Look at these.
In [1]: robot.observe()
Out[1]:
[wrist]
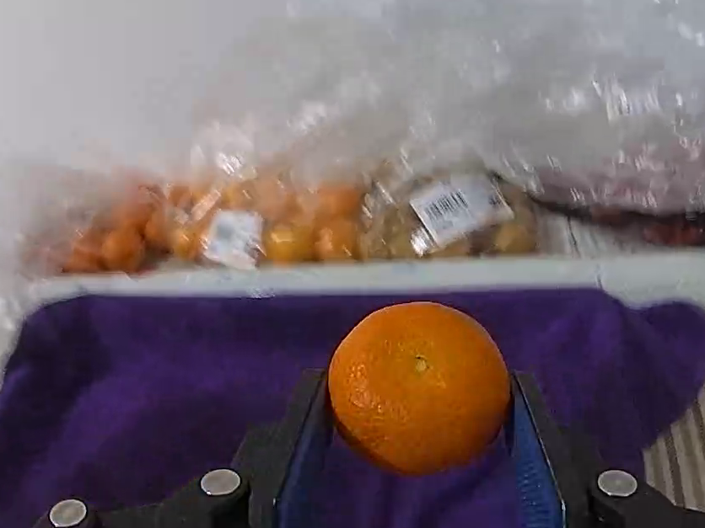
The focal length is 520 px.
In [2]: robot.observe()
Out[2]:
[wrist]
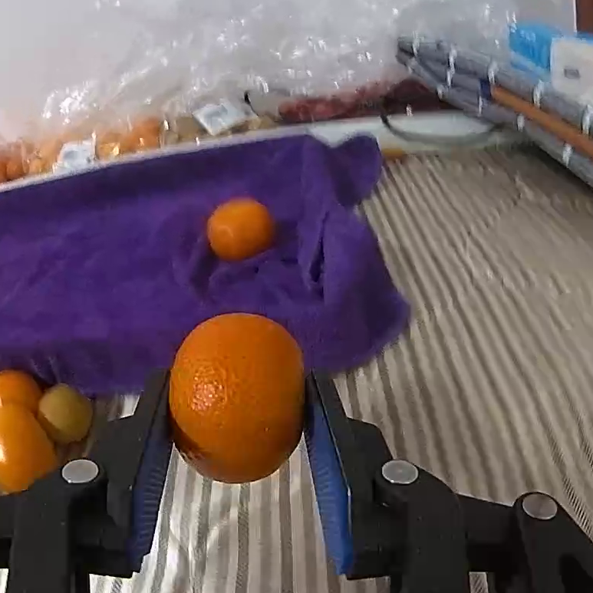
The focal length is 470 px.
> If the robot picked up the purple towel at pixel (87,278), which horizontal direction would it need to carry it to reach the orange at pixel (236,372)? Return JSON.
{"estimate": "right"}
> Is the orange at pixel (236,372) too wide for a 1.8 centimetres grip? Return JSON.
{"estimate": true}
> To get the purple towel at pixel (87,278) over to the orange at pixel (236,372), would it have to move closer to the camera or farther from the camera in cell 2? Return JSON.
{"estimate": "closer"}
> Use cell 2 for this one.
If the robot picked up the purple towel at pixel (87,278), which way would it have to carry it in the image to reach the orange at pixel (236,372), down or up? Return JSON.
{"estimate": "down"}
